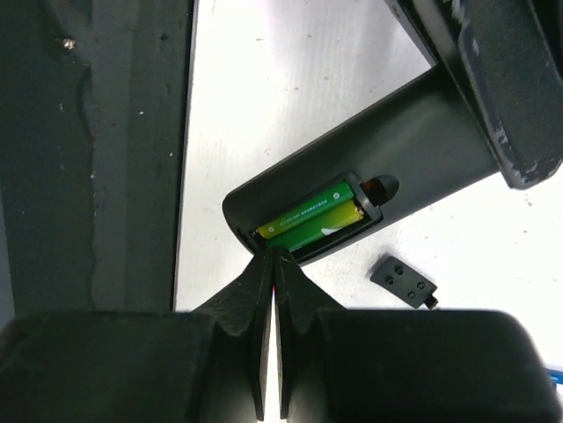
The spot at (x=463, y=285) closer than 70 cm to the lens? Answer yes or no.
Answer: Yes
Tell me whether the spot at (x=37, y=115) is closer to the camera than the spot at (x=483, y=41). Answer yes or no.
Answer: No
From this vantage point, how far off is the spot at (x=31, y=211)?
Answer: 26.6 cm
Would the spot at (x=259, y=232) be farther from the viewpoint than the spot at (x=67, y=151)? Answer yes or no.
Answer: No
